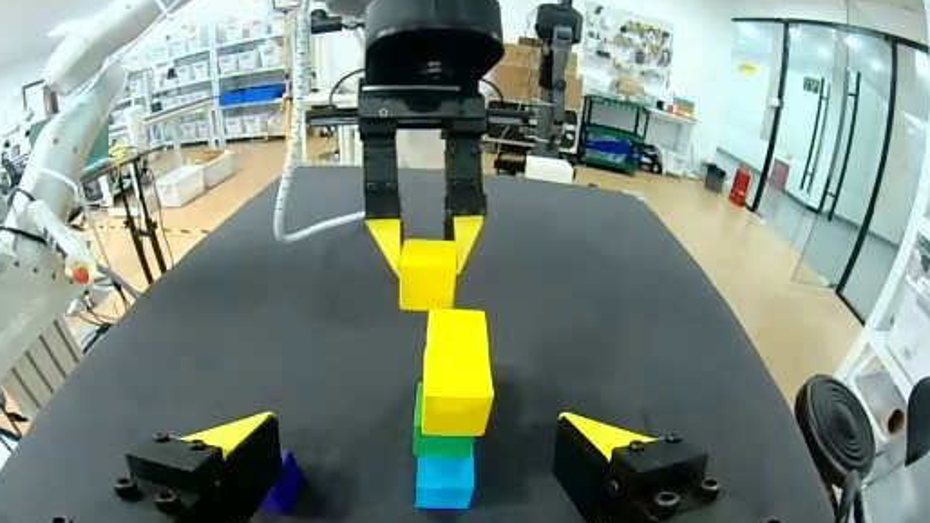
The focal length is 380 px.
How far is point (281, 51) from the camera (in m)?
3.551
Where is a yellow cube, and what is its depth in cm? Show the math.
Pixel: (426, 261)
Edge pixels: (400, 275), (455, 275)
Apparent size = 455 - 400 = 55 px
Actual size ≈ 3.0 cm
Distance = focal length · actual size / apparent size = 380 · 3.0 / 55 = 20.7 cm
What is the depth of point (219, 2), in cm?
320.8
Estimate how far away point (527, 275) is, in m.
0.399
